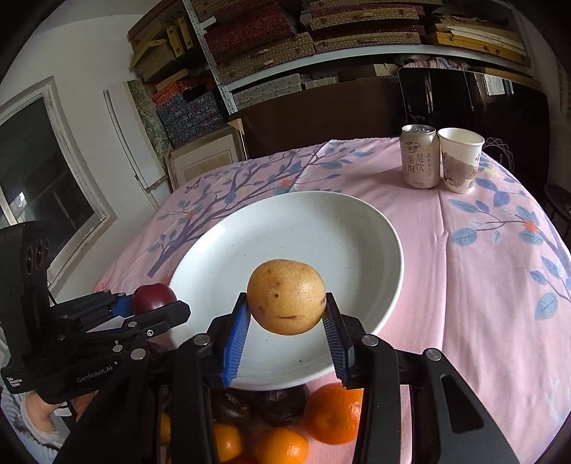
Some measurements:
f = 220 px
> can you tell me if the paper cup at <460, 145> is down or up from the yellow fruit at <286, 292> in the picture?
up
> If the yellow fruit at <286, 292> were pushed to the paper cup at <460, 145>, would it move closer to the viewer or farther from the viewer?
farther
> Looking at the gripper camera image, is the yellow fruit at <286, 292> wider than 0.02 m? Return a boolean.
true
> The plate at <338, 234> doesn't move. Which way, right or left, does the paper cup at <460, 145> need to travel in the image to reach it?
left
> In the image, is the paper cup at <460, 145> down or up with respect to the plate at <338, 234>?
up
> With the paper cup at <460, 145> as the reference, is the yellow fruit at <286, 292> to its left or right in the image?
left
